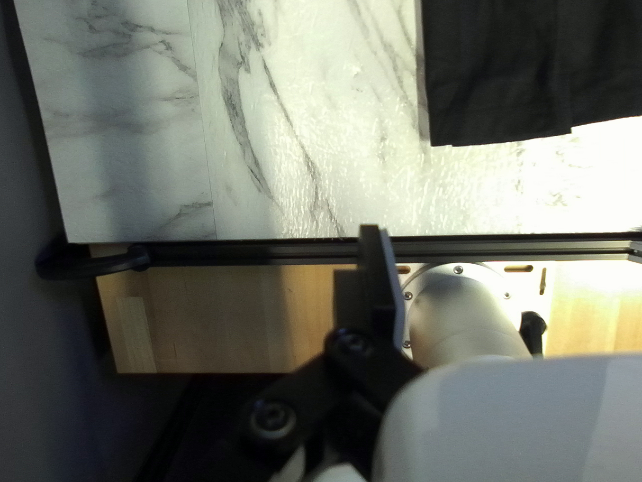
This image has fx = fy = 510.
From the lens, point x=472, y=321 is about 0.40m away.
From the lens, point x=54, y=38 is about 0.46m away.
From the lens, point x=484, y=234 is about 0.50m away.
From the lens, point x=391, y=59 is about 0.45m away.
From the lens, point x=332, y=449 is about 0.10m away.
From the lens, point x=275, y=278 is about 0.53m away.
